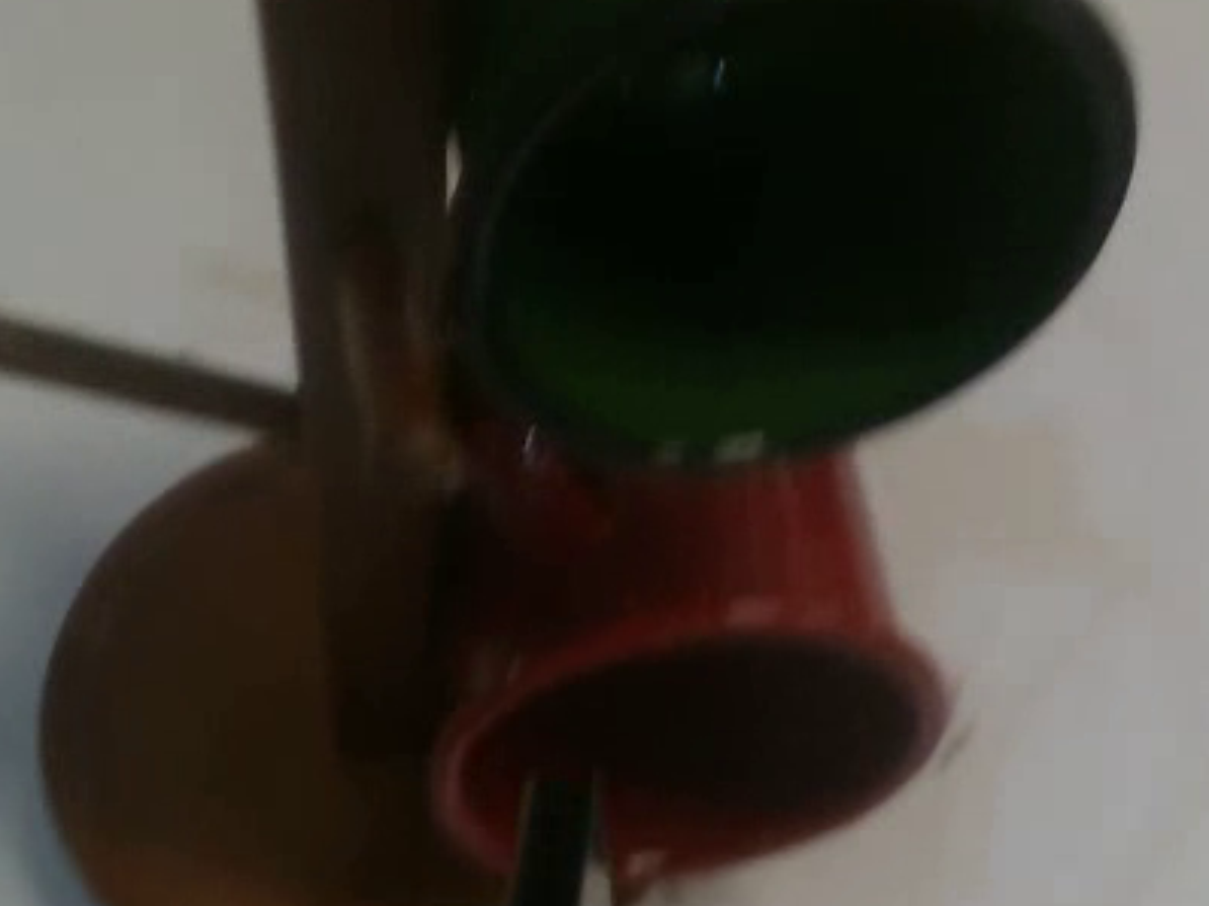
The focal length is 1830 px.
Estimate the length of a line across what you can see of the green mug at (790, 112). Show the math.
True size ≈ 8.1 cm
Opposite edges: (454, 112), (1134, 112)
Size in pixels = 1134 - 454 = 680 px
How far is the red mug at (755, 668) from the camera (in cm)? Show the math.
True size ≈ 8.7 cm
Opposite edges: (447, 644), (940, 684)
Size in pixels = sqrt((940 - 447)^2 + (684 - 644)^2) = 495 px
Distance = focal length * true size / size in pixels = 1830 * 8.7 / 495 = 32.2 cm
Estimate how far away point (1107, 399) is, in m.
0.49
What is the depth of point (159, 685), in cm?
39.9
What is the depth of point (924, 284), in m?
0.26
